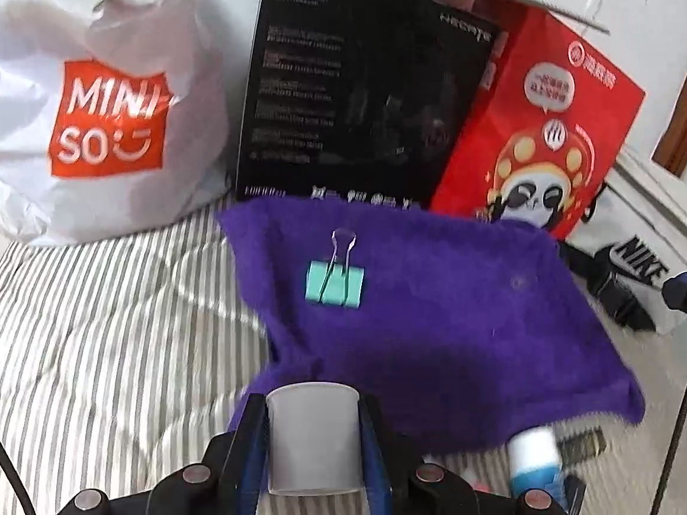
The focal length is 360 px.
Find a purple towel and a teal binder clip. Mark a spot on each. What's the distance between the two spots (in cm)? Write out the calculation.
Purple towel: at (435, 327), depth ≈ 27.9 cm
Teal binder clip: at (336, 283), depth ≈ 27.1 cm
Difference in the image plane ≈ 8.7 cm
Depth difference = 27.9 - 27.1 = 0.8 cm
Straight-line distance = √(difference in the image plane² + depth difference²) = √(8.7² + 0.8²) = 8.7 cm
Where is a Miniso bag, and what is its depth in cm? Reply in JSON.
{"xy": [97, 96], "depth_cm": 17.5}
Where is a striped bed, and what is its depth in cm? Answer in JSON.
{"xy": [91, 351], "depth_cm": 21.5}
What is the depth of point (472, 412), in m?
0.234
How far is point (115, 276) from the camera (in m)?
0.260
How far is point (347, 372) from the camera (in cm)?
23.9
